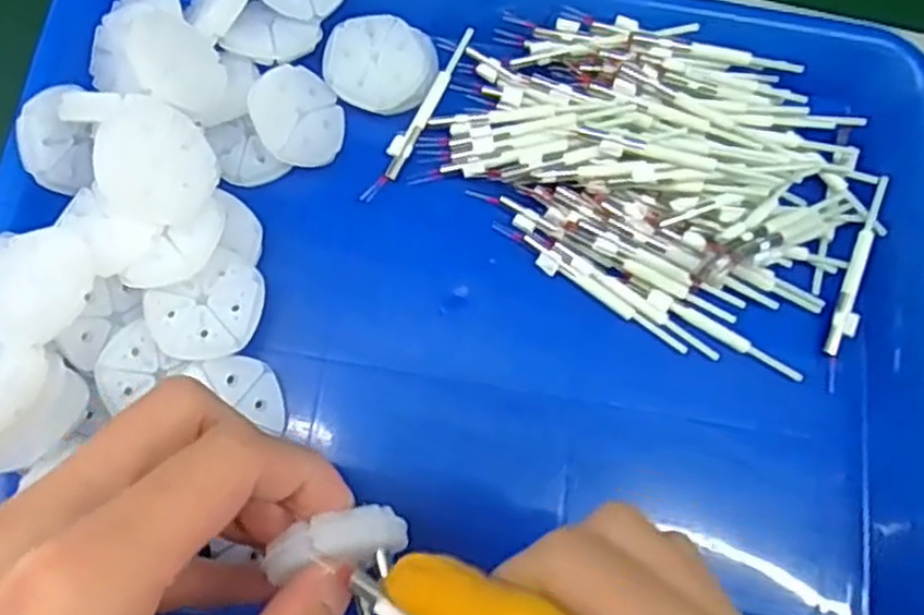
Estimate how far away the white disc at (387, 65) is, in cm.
30.0
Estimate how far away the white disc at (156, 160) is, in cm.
25.0
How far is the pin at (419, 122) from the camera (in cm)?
30.1
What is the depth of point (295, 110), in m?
0.287
